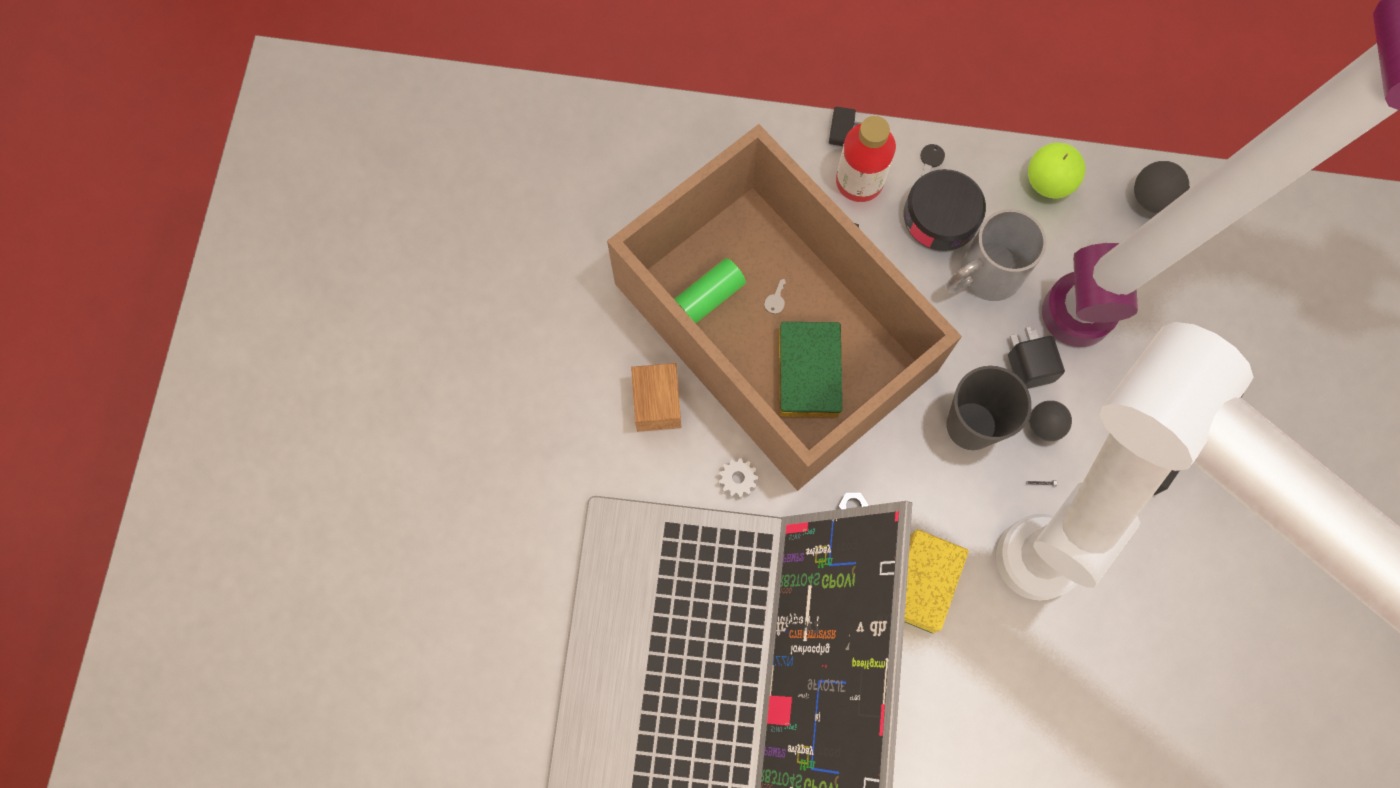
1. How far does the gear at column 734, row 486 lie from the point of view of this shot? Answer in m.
1.21 m
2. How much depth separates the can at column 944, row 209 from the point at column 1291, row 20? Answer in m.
1.02 m
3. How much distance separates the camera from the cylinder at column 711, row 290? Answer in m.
1.24 m
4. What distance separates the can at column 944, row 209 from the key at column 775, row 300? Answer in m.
0.21 m
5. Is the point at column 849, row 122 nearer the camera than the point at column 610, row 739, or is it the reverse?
the point at column 610, row 739
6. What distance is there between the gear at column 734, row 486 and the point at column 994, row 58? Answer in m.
1.39 m
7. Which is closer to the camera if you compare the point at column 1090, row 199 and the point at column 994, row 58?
the point at column 1090, row 199
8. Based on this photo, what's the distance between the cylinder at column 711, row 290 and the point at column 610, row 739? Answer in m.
0.47 m
